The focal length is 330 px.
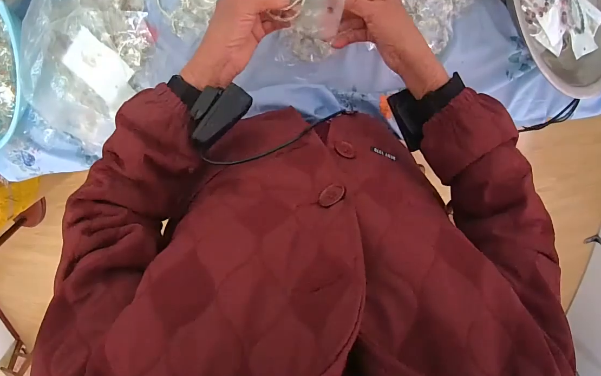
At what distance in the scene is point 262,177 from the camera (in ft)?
0.95

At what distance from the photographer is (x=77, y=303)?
0.19 m

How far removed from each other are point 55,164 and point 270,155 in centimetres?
53.1

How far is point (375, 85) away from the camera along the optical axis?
1.644ft

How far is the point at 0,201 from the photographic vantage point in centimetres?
72.1

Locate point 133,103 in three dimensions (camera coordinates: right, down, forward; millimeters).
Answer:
(-166, -83, 294)

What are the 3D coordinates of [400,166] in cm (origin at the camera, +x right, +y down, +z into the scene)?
(10.4, -2.1, 33.7)

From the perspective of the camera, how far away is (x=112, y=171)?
11.53 inches

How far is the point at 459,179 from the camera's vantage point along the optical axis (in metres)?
0.30

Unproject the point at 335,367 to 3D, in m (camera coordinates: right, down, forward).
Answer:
(0.015, 0.071, 0.118)

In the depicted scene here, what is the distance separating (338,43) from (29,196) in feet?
3.68

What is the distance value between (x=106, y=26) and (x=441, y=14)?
1.712 feet

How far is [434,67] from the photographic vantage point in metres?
0.30

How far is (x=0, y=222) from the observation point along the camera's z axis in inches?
30.67

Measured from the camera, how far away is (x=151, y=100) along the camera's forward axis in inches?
11.53

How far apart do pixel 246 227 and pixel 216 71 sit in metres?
0.18

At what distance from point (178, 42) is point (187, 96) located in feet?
0.70
